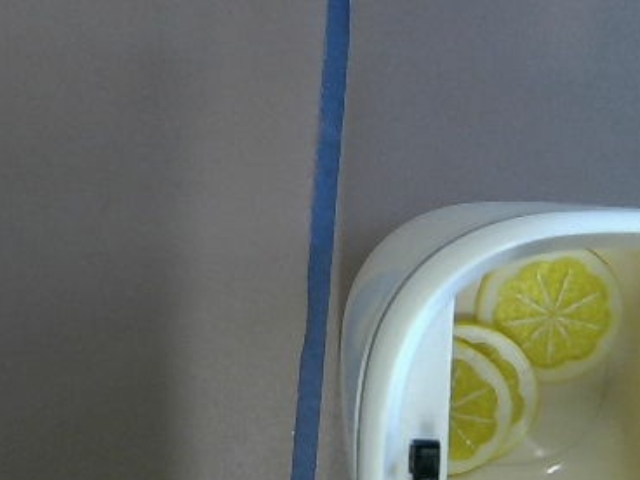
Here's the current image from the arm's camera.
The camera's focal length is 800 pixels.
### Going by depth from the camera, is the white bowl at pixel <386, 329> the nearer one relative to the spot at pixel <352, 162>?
Yep

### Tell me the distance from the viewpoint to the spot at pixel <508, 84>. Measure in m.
0.339 meters

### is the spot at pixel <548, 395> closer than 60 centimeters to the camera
Yep

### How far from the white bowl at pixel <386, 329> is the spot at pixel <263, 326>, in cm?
13.9 centimeters

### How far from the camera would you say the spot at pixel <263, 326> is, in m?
0.344 meters

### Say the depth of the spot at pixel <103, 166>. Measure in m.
0.334 meters

